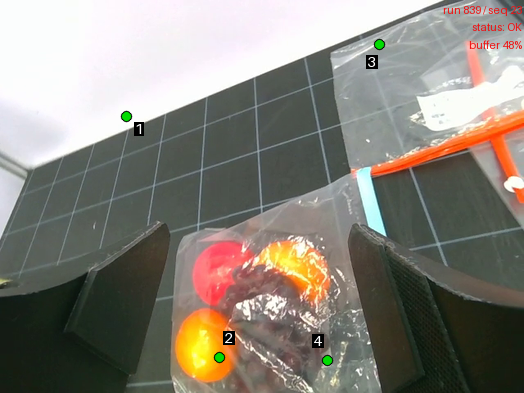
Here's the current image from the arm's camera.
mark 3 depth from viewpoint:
20.8 inches.
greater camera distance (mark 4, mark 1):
Mark 1.
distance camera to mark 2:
13.2 inches.
